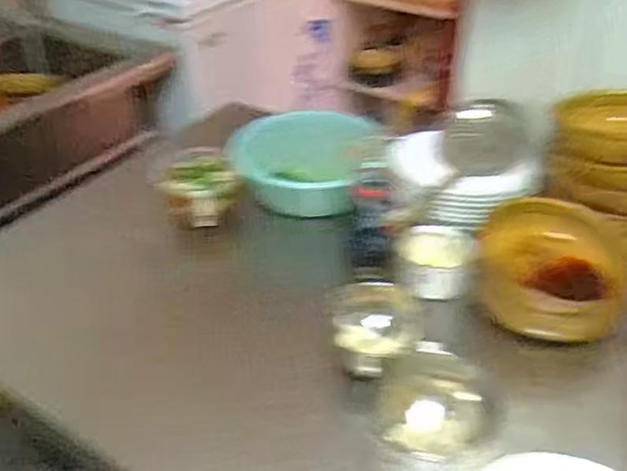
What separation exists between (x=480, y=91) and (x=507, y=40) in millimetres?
101

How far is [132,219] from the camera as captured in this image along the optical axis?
1.134m

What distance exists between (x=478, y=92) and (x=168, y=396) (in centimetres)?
78.2

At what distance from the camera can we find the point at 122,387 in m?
1.116

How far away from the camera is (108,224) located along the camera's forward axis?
1122 mm

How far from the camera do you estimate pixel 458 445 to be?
629 mm

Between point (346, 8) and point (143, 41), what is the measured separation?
803mm

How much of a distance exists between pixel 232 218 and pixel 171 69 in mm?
887

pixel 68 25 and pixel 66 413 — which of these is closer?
pixel 66 413

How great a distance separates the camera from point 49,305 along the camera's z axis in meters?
1.083

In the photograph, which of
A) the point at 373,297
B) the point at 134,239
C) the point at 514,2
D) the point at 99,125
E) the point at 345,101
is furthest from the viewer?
the point at 345,101

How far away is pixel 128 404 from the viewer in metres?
1.115

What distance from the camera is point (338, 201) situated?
1.073 metres

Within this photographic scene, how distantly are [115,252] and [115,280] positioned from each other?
5.0cm

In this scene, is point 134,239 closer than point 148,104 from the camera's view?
Yes

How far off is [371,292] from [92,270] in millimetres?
567

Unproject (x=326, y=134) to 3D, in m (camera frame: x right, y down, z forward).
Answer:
(0.024, -0.191, 1.177)

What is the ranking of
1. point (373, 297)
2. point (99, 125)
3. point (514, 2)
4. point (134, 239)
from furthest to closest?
point (99, 125)
point (134, 239)
point (514, 2)
point (373, 297)

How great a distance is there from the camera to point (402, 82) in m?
2.385

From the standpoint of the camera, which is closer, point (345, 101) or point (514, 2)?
point (514, 2)

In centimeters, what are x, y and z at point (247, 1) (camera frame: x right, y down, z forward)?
(-20.2, -71.1, 189.2)

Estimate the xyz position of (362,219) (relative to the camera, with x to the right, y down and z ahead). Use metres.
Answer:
(0.069, -0.022, 0.878)

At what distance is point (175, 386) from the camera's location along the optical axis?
1134 mm
